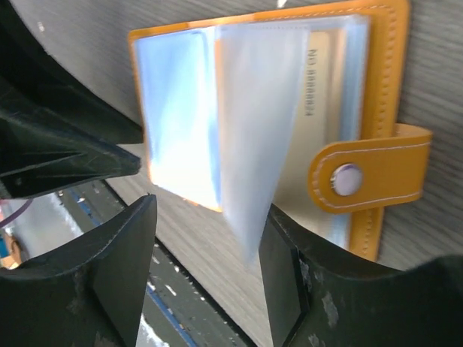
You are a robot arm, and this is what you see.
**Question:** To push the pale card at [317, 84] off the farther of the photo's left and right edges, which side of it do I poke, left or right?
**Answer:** right

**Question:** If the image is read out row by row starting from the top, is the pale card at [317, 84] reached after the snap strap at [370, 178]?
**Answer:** no

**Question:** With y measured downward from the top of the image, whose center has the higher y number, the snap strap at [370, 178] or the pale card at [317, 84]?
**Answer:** the snap strap

